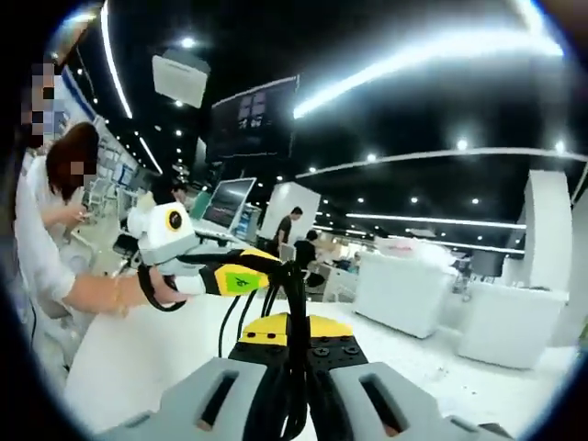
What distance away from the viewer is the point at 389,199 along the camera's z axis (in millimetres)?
4746

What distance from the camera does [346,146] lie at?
3.340 meters

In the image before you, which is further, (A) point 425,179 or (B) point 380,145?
(A) point 425,179

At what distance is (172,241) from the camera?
0.625ft

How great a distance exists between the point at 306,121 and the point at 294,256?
231.6 centimetres

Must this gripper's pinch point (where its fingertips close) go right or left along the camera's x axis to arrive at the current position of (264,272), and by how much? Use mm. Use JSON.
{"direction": "left", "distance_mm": 50}

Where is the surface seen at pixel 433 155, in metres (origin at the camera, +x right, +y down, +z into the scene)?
(1.917, -0.976, 2.312)

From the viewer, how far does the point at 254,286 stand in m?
0.170

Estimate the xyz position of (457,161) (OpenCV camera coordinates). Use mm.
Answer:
(2567, -1010, 2404)

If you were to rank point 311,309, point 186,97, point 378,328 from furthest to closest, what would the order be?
point 186,97 > point 311,309 > point 378,328

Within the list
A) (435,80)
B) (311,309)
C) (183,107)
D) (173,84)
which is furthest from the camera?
(183,107)

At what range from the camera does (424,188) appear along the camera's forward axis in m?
3.633

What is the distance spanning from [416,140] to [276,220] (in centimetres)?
391.8

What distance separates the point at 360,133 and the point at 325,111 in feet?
2.251

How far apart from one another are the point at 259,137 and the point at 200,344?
756 mm

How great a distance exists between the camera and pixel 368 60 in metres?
1.423

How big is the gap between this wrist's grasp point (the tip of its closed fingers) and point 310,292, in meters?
3.314

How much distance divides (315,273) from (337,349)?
10.899 ft

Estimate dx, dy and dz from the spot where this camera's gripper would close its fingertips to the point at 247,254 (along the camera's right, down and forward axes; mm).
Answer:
(-74, -19, 80)

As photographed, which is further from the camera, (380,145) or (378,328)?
(380,145)

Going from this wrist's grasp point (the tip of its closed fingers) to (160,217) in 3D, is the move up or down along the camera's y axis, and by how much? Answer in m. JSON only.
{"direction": "up", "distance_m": 0.060}

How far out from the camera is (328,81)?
1.882 meters

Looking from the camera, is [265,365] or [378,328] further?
[378,328]

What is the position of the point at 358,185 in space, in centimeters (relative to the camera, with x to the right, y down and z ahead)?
(135.4, -90.0, 465.5)

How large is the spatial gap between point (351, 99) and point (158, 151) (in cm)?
569.9

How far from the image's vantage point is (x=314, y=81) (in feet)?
6.356

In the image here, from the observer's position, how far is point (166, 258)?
18.0 centimetres
